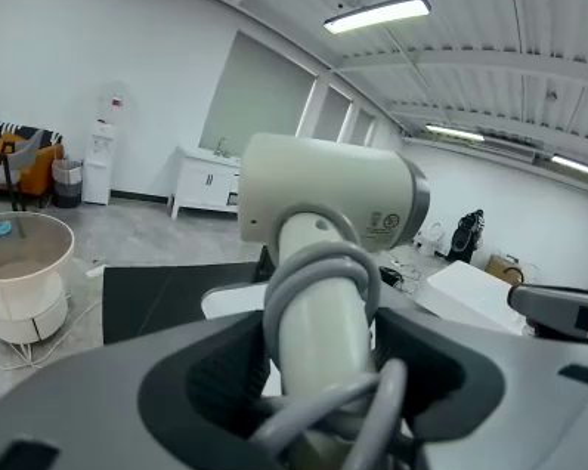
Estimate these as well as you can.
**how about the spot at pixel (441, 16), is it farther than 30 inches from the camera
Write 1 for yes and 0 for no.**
1

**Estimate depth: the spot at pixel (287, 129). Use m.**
3.304 meters.

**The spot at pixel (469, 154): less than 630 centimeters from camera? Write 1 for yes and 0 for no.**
1

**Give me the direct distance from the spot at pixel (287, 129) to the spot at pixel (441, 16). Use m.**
2.573 meters.

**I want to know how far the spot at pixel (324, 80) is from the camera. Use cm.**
316.4 centimeters.

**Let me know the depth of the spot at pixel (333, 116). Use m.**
3.650 meters.

